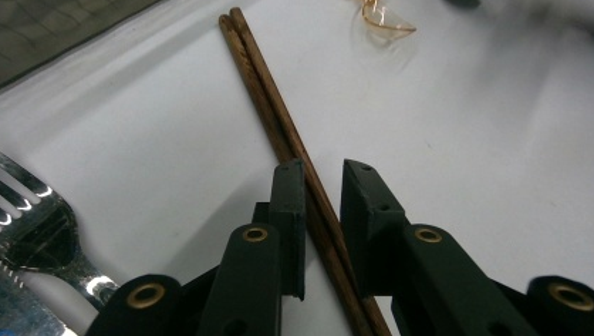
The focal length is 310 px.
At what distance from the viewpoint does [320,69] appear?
16.1 cm

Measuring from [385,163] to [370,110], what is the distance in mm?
30

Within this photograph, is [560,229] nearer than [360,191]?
No

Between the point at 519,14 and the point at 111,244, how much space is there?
29.4cm

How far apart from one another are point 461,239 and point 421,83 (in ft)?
0.29

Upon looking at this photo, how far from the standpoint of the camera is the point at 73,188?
0.11 m

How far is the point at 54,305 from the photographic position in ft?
0.30

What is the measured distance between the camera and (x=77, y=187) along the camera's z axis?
0.362 feet

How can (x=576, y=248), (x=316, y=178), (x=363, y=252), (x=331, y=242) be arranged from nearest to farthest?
(x=363, y=252) → (x=331, y=242) → (x=316, y=178) → (x=576, y=248)

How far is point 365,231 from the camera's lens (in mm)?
76

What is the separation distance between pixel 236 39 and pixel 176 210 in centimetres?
9.1

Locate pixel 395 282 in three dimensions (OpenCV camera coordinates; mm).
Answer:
(24, 28, 75)

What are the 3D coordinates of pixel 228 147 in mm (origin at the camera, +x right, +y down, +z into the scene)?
(-29, -9, 130)

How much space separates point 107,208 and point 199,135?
0.04m

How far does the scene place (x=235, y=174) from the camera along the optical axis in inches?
4.94

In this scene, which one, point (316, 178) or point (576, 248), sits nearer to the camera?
point (316, 178)

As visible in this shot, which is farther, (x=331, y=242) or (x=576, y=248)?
(x=576, y=248)

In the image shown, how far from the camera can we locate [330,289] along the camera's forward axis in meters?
0.11

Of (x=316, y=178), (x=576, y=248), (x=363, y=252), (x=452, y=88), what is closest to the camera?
(x=363, y=252)

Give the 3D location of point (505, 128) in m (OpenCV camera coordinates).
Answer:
(0.116, -0.022, 0.171)

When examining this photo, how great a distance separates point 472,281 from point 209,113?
0.379 ft

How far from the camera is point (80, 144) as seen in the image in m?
0.12

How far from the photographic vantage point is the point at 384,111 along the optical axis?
15.8cm
